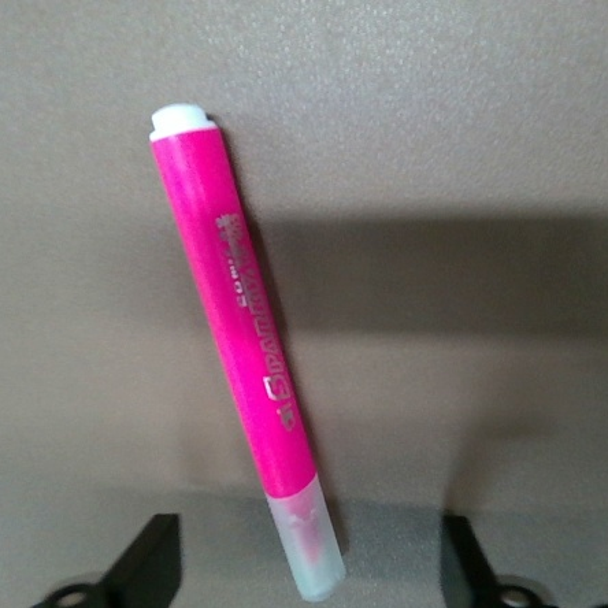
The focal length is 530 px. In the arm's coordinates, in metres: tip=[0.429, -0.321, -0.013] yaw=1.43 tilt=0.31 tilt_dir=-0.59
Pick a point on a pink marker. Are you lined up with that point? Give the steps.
Pink marker: pixel (245, 344)
Where the gripper would land: (310, 535)
Gap right in the picture ≈ -0.011 m
Gap up in the picture ≈ 0.068 m
Picture right, in the arm's axes = (cos(yaw), sin(yaw)) = (cos(1.43), sin(1.43)) = (0.140, 0.990)
Picture up, in the arm's axes = (-sin(yaw), cos(yaw)) = (-0.990, 0.140)
Move = gap right × picture right + gap up × picture up = -0.011 × (0.140, 0.990) + 0.068 × (-0.990, 0.140) = (-0.069, -0.001) m
New position = tip + move = (0.429, -0.321) + (-0.069, -0.001) = (0.360, -0.322) m
Length of the move = √((-0.069)² + (-0.001)²) = 0.069 m
Lined up (within 0.02 m)? 0.069 ≥ 0.02, so no
